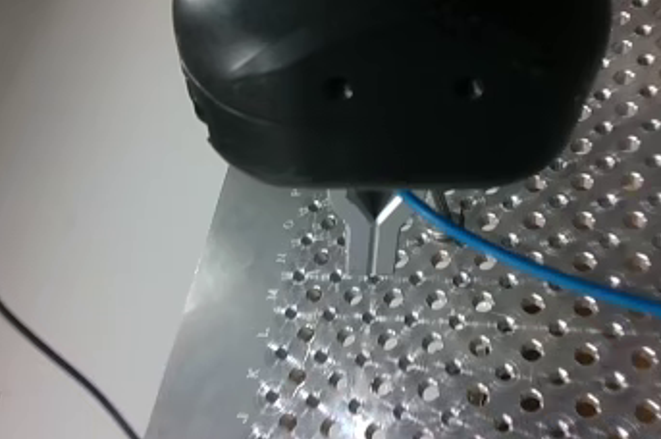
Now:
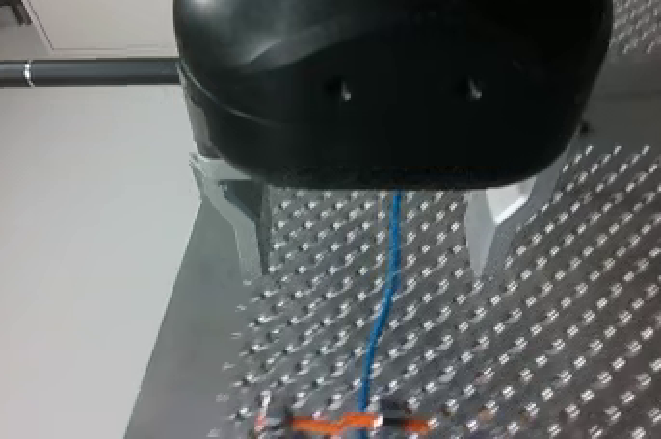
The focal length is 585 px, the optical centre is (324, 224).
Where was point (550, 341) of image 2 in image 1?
out of view
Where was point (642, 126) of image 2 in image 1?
out of view
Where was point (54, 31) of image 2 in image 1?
out of view
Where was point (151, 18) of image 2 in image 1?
out of view
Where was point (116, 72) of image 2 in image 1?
out of view
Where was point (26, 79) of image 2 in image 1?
out of view
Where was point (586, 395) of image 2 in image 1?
out of view
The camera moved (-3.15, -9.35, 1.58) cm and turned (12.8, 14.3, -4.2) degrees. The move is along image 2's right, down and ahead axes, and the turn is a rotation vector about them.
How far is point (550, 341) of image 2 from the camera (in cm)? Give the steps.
Match in image 1: out of view, so can't triangulate
Estimated depth ≈ 33.0 cm
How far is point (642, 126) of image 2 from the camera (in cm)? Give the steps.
Match in image 1: out of view, so can't triangulate
Estimated depth ≈ 44.9 cm
